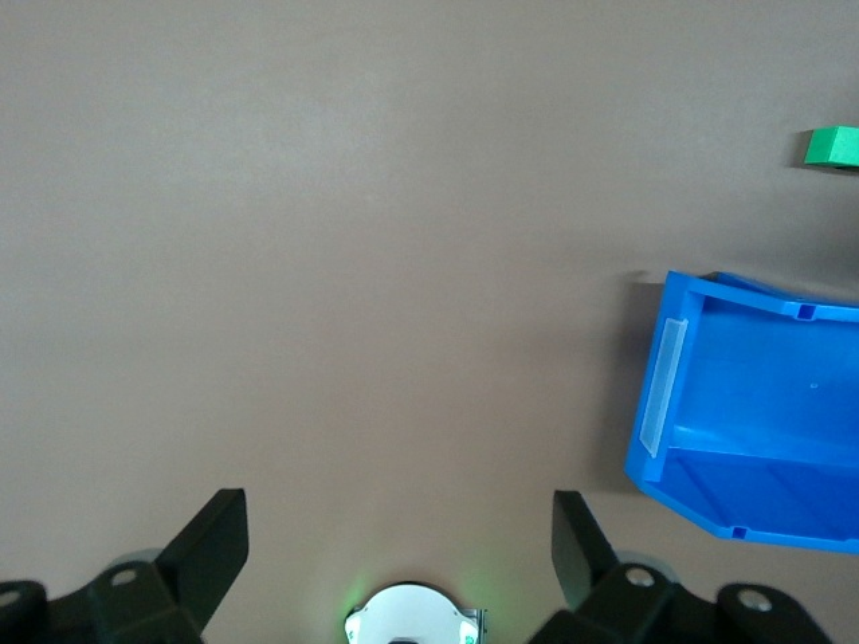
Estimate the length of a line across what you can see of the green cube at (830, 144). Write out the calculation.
Physical size ≈ 3.8 cm
Edge pixels: (830, 126), (830, 165)
Apparent size = 165 − 126 = 39 px
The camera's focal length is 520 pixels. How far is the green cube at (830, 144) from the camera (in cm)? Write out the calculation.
Depth = focal length × physical size ÷ apparent size = 520 × 3.8 ÷ 39 = 50.7 cm
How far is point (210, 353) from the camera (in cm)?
65.1
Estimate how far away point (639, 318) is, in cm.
60.1
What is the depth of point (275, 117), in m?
0.57
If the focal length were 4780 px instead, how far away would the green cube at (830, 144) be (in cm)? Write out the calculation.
Depth = focal length × physical size ÷ apparent size = 4780 × 3.8 ÷ 39 = 465.7 cm
